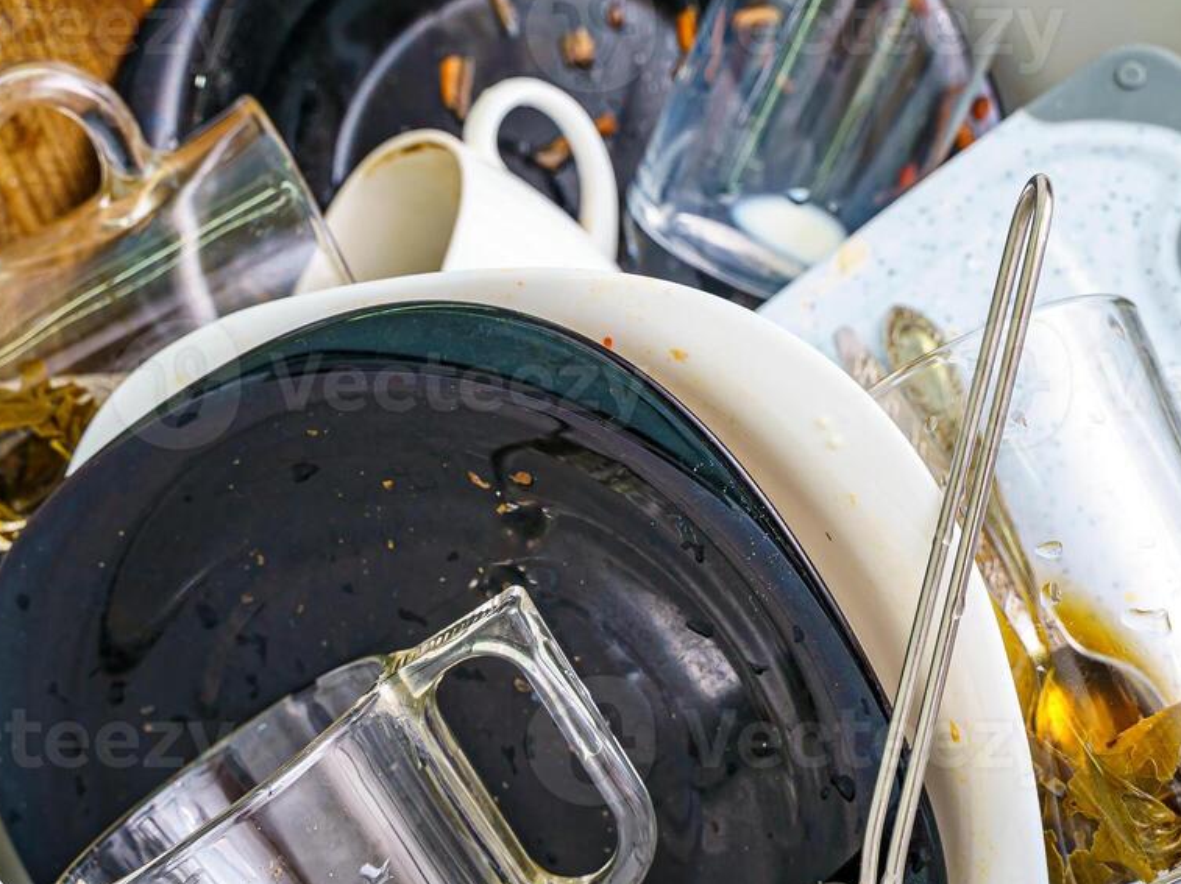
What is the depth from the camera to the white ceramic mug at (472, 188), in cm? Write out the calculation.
Opposite edges: (325, 211), (619, 211)
Real span across the line of sight ≈ 9.7 cm
Span in pixels = 619 − 325 = 294 px
Focal length ≈ 1690 px
Depth = focal length × real span ÷ span in pixels = 1690 × 9.7 ÷ 294 = 55.8 cm
